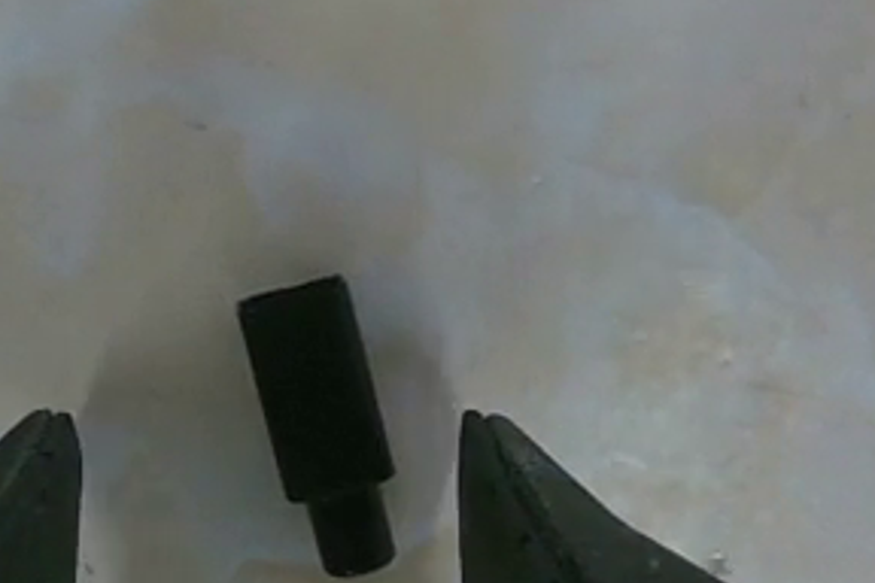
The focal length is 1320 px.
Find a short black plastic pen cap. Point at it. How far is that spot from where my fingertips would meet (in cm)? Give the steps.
Where the fingertips would meet: pixel (268, 451), depth ≈ 14.9 cm
Short black plastic pen cap: pixel (317, 426), depth ≈ 14.9 cm
Forward = object depth − fingertip depth = 14.9 − 14.9 = 0.0 cm
Right of the fingertips ≈ 0.6 cm
Down from the fingertips ≈ -0.3 cm
Straight-line distance = √(forward² + right² + down²) = √(0.0² + 0.6² + (-0.3)²) = 0.7 cm
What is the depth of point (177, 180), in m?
0.15
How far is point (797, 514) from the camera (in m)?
0.16
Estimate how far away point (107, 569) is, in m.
0.16
